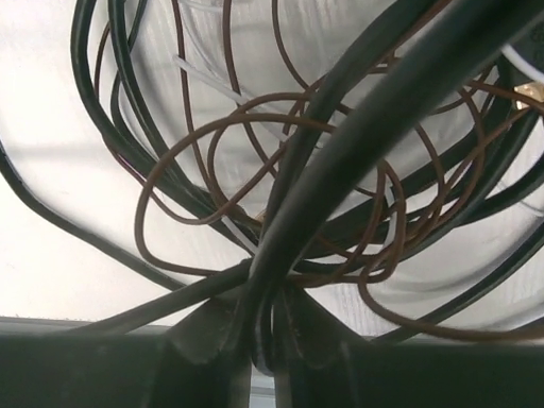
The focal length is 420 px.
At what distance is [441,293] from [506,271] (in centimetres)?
3.0

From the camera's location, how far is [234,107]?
0.559 ft

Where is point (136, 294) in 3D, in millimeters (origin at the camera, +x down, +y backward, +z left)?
(54, -242, 81)

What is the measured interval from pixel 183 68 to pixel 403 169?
3.81 inches

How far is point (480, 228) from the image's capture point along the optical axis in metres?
0.17

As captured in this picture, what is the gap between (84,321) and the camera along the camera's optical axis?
0.885 feet

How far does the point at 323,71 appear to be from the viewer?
0.509 feet

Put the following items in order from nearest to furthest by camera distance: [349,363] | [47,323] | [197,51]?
1. [349,363]
2. [197,51]
3. [47,323]

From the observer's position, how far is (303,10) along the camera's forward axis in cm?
14.6

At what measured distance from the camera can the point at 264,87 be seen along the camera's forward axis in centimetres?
16.3

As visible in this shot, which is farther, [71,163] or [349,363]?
[71,163]

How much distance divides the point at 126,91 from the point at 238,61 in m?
0.05

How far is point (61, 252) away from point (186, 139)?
13.7cm

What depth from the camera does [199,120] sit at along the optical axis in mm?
177

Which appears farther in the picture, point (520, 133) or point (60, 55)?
point (60, 55)

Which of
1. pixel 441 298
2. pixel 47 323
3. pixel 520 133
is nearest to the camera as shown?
pixel 520 133

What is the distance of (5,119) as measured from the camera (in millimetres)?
203

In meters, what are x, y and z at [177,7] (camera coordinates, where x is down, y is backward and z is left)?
(-0.073, -0.157, 0.035)

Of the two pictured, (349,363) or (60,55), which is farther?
(60,55)

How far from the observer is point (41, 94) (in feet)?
0.62

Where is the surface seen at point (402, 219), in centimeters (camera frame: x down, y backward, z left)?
(0.6, -15.2, -4.7)

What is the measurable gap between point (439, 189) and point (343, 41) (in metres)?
0.06

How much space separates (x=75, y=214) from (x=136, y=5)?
0.381ft
